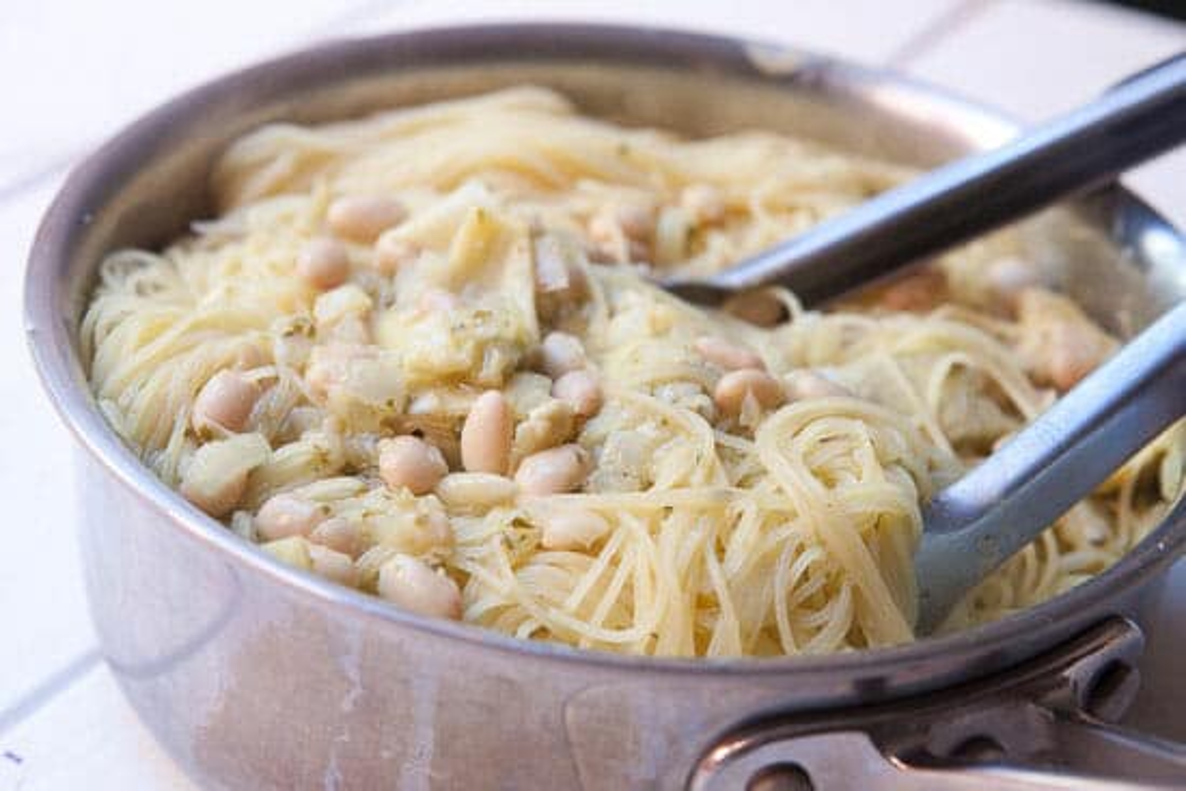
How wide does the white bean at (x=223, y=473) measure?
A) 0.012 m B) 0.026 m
A) 0.012 m
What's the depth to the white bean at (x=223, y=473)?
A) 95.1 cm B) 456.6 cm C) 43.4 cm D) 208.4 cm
C) 43.4 cm
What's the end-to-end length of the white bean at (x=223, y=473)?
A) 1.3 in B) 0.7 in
B) 0.7 in
